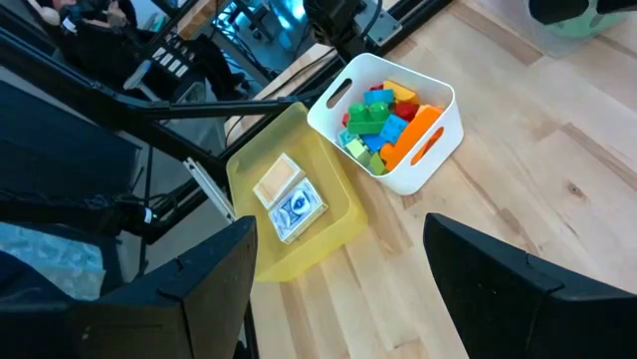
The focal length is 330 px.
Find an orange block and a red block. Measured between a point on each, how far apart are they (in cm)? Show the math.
Orange block: at (392, 153), depth ≈ 41.9 cm
Red block: at (405, 109), depth ≈ 44.9 cm
Gap across the image ≈ 6.8 cm
Depth gap = 44.9 - 41.9 = 3.0 cm
Straight-line distance = √(gap across the image² + depth gap²) = √(6.8² + 3.0²) = 7.4 cm
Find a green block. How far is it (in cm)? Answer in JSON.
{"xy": [356, 149], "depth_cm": 47.5}
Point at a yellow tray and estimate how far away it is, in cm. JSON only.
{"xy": [289, 136], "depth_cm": 60.3}
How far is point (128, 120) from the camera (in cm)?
53.2
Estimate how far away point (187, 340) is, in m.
0.060
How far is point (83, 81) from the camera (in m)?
0.476
